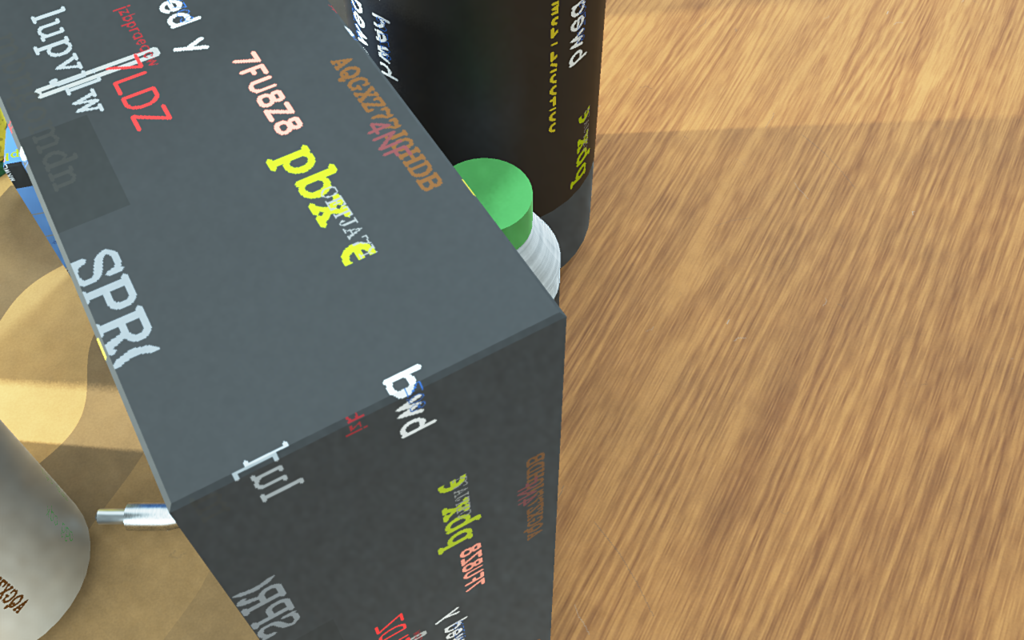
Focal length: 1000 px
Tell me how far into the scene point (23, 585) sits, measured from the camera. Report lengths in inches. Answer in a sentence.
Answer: Judging by eye, point (23, 585) is 11.9 inches from the camera.
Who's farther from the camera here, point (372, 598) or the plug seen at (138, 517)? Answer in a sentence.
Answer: Ranking point (372, 598) and the plug seen at (138, 517) by depth, the farther comes out as the plug seen at (138, 517).
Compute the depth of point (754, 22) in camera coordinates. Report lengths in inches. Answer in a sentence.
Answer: From the lens, point (754, 22) is about 19.7 inches away.
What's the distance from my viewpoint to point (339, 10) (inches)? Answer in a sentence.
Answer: The z-distance from the camera to point (339, 10) is 20.0 inches.
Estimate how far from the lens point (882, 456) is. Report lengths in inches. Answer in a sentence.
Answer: In this image, the depth of point (882, 456) is roughly 14.2 inches.
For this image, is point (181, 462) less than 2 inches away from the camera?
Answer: No.
